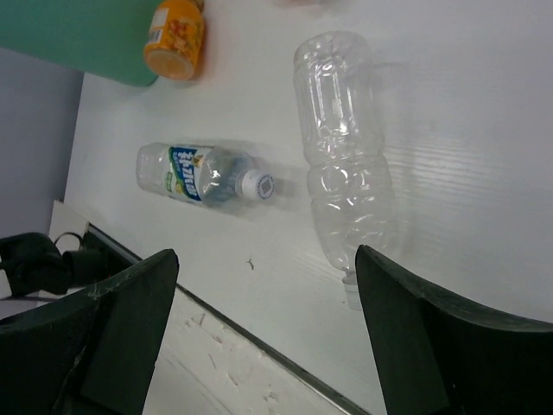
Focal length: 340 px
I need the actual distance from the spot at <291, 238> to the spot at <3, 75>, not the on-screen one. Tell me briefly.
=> Roughly 0.66 meters in a straight line.
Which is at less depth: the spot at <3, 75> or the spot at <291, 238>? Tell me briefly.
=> Going with the spot at <291, 238>.
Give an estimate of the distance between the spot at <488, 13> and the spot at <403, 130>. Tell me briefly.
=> Best guess: 0.10 meters.
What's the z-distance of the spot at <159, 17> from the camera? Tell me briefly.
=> Depth: 0.40 meters.
